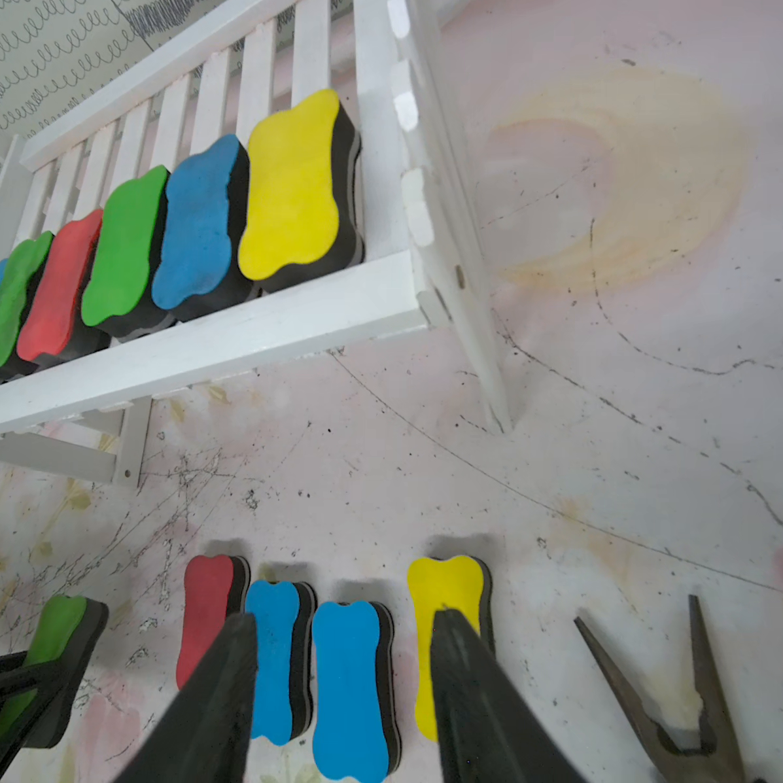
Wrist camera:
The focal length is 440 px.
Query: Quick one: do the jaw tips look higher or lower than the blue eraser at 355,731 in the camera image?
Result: Higher.
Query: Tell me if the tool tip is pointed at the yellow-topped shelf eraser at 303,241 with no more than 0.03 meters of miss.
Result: No.
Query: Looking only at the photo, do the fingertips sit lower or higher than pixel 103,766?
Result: Higher.
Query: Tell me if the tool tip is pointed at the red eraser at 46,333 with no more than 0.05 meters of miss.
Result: No.
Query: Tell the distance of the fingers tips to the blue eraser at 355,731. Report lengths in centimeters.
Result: Roughly 15.2 centimeters.
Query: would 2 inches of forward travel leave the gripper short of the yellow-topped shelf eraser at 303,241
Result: Yes.
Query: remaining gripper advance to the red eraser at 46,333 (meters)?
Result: Roughly 0.117 meters.
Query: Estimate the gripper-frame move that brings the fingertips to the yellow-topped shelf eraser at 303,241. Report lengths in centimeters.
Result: 1.2 centimeters to the left, 6.3 centimeters up, 8.0 centimeters forward.
